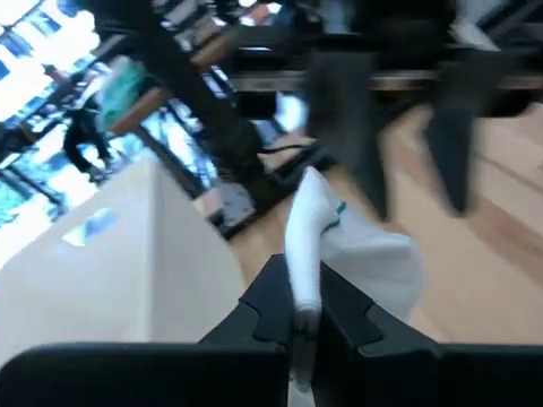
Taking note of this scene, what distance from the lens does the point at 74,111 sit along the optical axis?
3.592m

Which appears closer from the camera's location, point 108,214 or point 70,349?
point 70,349

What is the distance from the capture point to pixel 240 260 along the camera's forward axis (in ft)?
1.900

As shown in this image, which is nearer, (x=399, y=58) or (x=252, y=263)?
(x=399, y=58)

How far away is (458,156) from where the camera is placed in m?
0.172

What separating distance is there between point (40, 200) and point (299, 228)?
452.3 centimetres

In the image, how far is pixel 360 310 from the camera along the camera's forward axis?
0.070 meters

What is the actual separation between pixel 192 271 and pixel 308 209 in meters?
0.279

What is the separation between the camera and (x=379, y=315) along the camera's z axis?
6.8 centimetres

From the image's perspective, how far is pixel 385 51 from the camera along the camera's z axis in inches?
7.79

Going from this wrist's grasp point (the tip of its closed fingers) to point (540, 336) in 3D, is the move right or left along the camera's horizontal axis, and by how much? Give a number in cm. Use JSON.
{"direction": "right", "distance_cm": 21.7}

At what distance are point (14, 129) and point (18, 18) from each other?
3.433ft

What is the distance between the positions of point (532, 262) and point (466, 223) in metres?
0.077

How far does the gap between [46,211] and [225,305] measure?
420.3cm

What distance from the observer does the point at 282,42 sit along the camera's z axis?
0.642 ft

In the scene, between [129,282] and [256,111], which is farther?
[129,282]

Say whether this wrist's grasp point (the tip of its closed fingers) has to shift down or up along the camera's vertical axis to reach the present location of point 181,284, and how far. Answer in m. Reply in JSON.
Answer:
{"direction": "down", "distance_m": 0.053}

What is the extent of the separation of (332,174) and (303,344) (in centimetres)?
53.0

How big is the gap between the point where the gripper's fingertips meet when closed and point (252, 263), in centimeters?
45.6

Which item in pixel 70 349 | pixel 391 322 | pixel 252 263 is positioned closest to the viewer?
pixel 70 349

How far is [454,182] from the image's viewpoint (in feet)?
0.564

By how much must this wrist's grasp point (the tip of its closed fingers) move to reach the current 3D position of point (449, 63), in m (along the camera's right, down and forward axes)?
(0.085, -0.092, 0.082)

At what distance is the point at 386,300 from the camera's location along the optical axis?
12.9 centimetres

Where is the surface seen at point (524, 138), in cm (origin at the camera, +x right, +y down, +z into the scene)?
(30.1, -7.7, 44.2)

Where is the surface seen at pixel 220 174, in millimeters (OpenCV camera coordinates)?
(-83, -46, 589)

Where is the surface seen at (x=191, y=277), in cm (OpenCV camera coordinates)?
(-7.8, 7.3, 35.7)

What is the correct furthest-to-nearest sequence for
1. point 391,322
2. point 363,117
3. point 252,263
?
point 252,263 → point 363,117 → point 391,322
